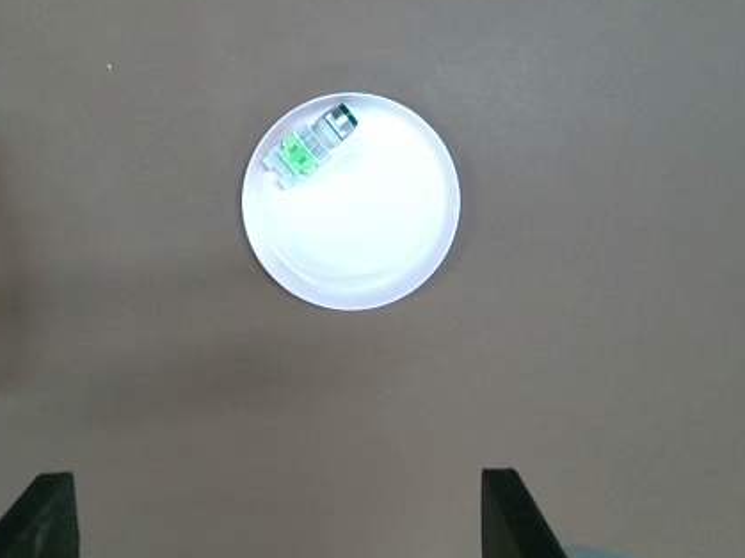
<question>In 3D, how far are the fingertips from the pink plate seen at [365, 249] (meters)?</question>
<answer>0.445</answer>
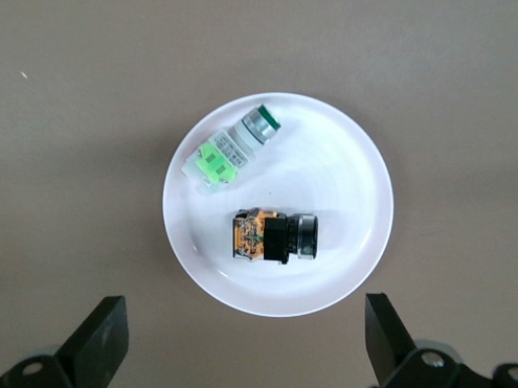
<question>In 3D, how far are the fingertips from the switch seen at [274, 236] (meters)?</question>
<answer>0.152</answer>
